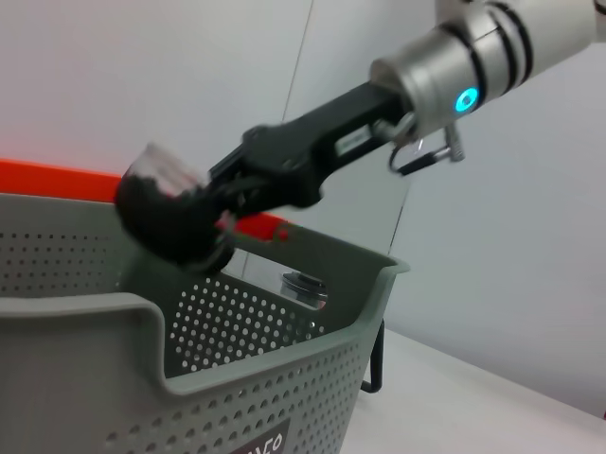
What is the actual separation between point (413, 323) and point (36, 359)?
2.895 ft

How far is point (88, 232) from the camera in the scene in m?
0.471

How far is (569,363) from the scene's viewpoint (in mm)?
878

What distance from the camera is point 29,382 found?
165 mm

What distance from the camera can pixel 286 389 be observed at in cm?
29.3

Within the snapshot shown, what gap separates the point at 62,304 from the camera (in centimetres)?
16.1

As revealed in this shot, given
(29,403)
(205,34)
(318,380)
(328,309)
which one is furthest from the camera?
(205,34)

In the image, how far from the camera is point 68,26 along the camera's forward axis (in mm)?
426

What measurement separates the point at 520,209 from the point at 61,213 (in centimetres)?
70.5

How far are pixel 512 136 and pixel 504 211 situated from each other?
0.388ft

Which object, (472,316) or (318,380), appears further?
(472,316)

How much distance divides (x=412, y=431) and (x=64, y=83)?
0.468 metres

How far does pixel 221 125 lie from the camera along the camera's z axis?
0.585 metres

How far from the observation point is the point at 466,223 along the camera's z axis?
94.9 cm

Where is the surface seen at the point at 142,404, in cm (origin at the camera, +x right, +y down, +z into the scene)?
(-5.5, 6.1, 20.5)

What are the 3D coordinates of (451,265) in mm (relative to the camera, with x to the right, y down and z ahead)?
(257, 57, 962)

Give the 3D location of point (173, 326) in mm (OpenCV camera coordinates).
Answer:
(-114, 89, 535)

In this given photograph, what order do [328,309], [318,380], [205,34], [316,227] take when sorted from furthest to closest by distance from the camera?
[316,227]
[205,34]
[328,309]
[318,380]

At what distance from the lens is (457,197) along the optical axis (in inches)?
37.60

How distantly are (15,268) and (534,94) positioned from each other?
778 mm

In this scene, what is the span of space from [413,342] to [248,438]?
0.705m

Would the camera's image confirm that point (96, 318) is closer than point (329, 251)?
Yes

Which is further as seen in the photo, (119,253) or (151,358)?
(119,253)
